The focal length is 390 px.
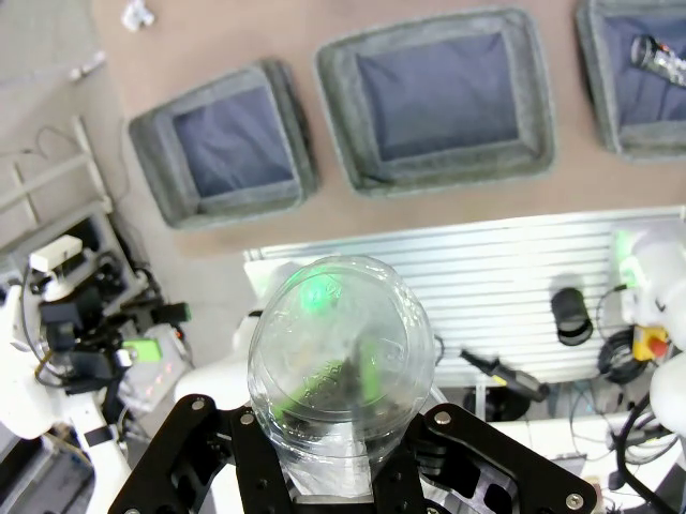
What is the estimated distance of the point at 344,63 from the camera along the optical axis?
0.496 meters

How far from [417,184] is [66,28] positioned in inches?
87.39

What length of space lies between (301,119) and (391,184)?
0.550ft

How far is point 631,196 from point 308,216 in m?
0.536

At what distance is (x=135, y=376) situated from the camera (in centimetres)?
211.0

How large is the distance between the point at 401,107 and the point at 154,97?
1.458 ft

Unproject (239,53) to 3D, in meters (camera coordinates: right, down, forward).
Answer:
(-0.160, -0.337, 0.538)

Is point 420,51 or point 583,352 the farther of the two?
point 583,352

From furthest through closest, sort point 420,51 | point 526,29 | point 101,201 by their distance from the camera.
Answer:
point 101,201 → point 420,51 → point 526,29

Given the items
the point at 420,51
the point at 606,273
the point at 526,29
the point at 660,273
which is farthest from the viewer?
the point at 606,273

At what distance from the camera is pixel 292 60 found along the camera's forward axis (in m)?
0.527

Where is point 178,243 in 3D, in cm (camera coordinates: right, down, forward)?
(-34.5, -5.0, 78.0)

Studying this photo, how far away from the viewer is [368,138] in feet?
1.809

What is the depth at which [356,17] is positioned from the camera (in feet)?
1.545

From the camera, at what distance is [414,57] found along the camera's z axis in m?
0.476

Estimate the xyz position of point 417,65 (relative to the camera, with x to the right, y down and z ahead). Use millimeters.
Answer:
(104, -276, 482)

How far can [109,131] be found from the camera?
174.4cm

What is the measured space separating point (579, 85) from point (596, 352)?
2.136ft

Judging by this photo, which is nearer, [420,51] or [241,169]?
[420,51]

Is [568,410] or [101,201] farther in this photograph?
[101,201]

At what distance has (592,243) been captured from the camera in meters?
0.675

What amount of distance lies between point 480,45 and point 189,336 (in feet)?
7.885

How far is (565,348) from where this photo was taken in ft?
2.664
